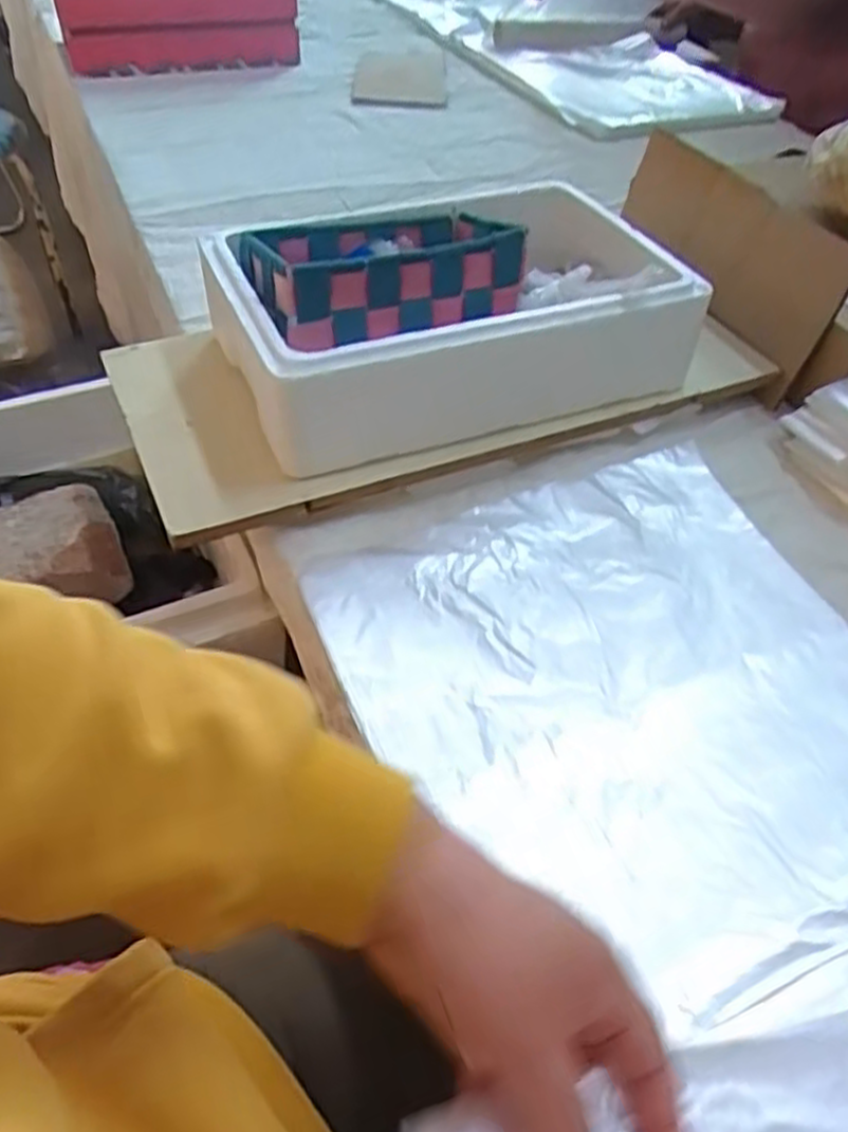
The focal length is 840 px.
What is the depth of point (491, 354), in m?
0.580
